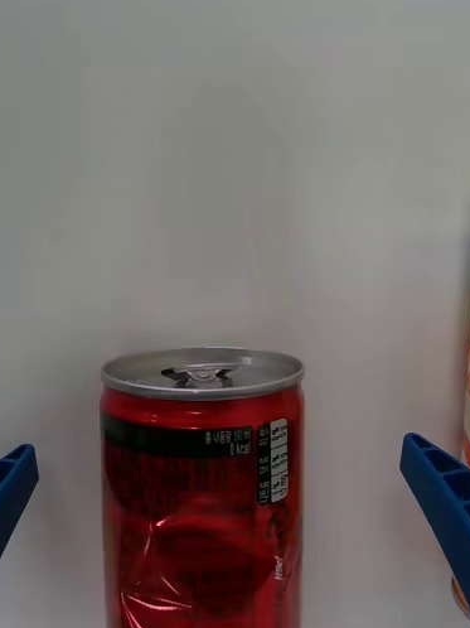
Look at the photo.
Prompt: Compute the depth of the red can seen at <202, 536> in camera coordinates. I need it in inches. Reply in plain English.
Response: The red can seen at <202, 536> sits about 4.2 inches away.

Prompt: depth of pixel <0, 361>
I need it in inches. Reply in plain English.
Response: 5.6 inches or so.

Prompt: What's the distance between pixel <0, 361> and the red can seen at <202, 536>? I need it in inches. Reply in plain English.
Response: Roughly 3.1 inches.

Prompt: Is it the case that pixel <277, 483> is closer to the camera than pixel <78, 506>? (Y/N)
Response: Y

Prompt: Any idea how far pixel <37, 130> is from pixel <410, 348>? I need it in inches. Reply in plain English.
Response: I get 5.5 inches.

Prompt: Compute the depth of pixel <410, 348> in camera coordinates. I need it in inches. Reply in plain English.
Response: That's 6.9 inches.

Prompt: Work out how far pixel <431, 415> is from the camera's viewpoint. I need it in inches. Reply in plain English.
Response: Approximately 7.1 inches.

